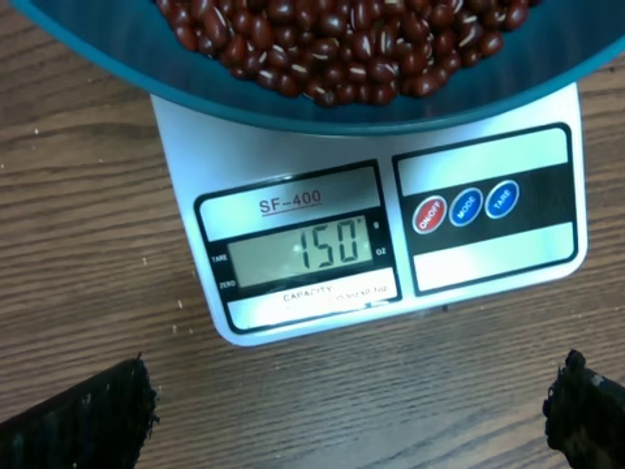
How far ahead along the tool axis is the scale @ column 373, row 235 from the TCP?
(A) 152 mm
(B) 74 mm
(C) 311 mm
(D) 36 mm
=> B
